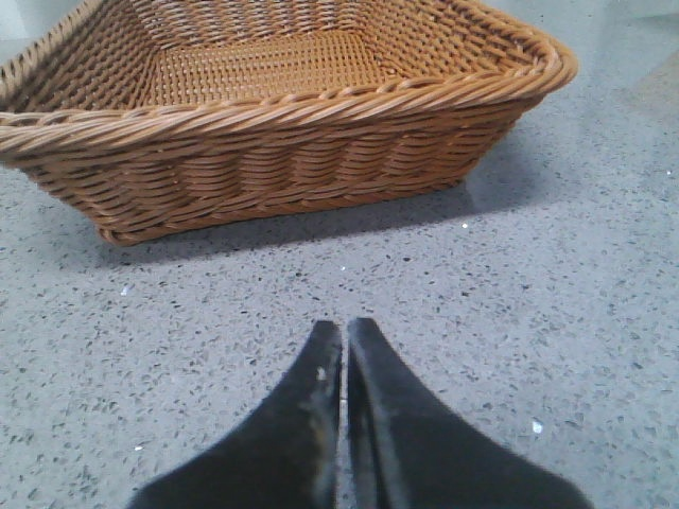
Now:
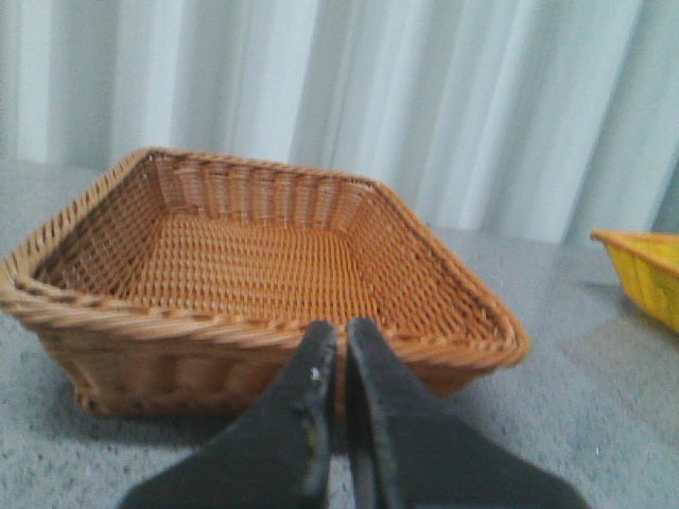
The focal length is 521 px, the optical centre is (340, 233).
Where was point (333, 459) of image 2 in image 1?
[374, 238]
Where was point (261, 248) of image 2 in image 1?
[265, 62]
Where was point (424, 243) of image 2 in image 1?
[443, 0]
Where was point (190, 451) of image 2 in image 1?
[225, 257]
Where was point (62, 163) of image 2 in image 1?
hidden
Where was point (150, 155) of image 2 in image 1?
out of view
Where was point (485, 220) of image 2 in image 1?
out of view
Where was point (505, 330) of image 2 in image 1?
[546, 54]
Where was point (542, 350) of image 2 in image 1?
[598, 94]
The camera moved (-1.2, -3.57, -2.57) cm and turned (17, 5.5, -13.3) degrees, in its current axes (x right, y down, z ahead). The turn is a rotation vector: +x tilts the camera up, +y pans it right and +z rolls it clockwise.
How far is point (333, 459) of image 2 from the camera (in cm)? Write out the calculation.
In image 1: (374, 238)
Lens distortion: small
Without the rotation = (374, 238) rotated by (-17, -5.5, 13.3) degrees = (304, 399)
Shift in y = 399 - 459 = -60 px
Pixels from centre = 399 - 233 = 166 px
Depth = (focal length · move down - pixels from centre · move ahead) / shift = (521 · (-3.57) - 166 · (-2.57)) / (-60) = (-1859.97 - (-426.62)) / (-60) = -1433.35 / (-60) = 23.9 cm
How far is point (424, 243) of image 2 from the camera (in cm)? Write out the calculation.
In image 1: (443, 0)
Lens distortion: small
Without the rotation = (443, 0) rotated by (-17, -5.5, 13.3) degrees = (415, 190)
Shift in y = 190 - 243 = -53 px
Pixels from centre = 190 - 233 = -43 px
Depth = (focal length · move down - pixels from centre · move ahead) / shift = (521 · (-3.57) - (-43) · (-2.57)) / (-53) = (-1859.97 - 110.51) / (-53) = -1970.48 / (-53) = 37.2 cm
